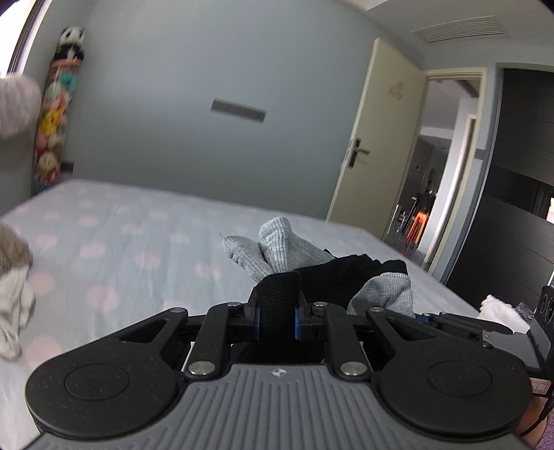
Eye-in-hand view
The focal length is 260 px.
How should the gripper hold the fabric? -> Pinch a fold firmly but gently.
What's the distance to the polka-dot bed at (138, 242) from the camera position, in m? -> 0.65
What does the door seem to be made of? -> It looks like painted wood.
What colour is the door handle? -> The door handle is black.
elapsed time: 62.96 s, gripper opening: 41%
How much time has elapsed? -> 62.96 s have elapsed.
